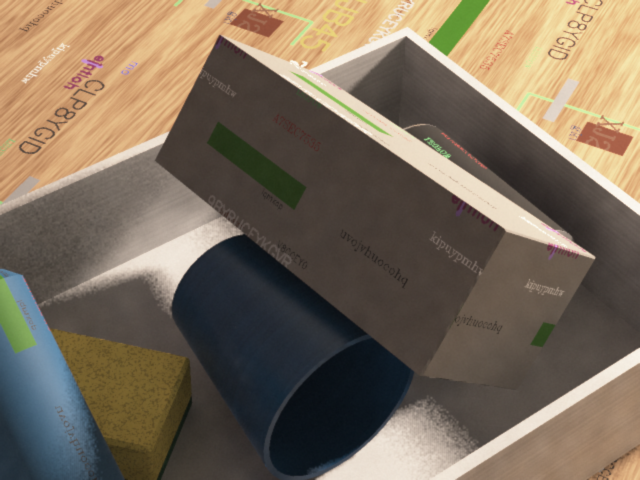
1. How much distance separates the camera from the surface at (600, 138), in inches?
around 34.5 in
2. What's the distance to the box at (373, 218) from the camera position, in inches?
around 24.7 in
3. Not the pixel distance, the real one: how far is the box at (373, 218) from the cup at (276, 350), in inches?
around 2.9 in
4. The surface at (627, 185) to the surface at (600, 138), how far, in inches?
around 1.7 in
